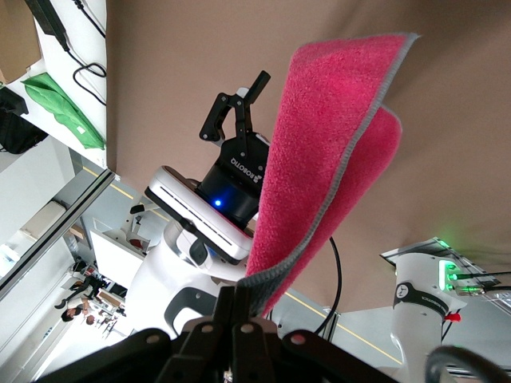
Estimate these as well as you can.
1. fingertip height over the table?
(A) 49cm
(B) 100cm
A
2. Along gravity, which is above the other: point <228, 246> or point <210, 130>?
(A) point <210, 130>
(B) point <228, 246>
B
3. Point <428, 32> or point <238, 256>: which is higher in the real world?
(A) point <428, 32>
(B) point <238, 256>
B
